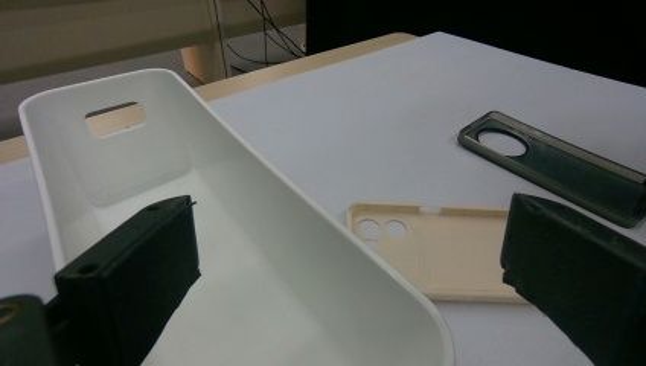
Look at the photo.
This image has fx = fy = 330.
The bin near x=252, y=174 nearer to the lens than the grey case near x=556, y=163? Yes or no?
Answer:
Yes
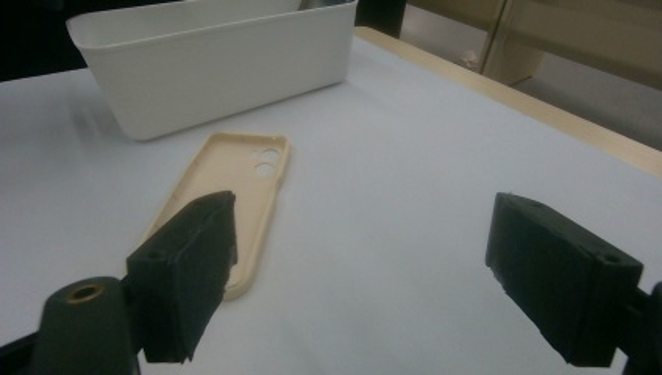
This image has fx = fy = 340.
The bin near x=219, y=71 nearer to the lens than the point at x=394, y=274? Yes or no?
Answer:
No
